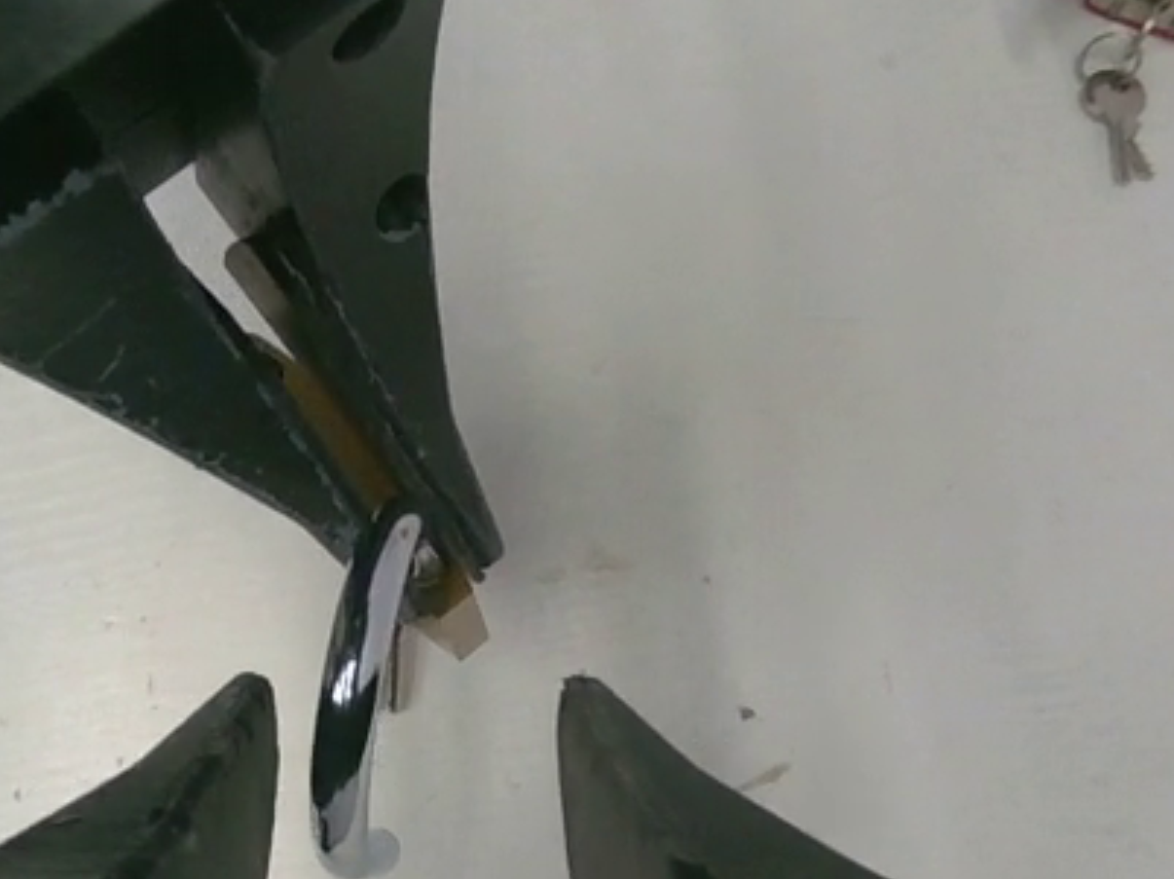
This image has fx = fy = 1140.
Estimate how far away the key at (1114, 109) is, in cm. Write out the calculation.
Real size: about 3.1 cm
Endpoints: (1111, 70), (1120, 181)
Size in pixels = sqrt((1120 - 1111)^2 + (181 - 70)^2) = 111 px
Distance from the camera = focal length * real size / size in pixels = 1140 * 3.1 / 111 = 31.8 cm
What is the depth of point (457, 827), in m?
0.289
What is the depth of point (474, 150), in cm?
32.0
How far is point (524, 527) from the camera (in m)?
0.300
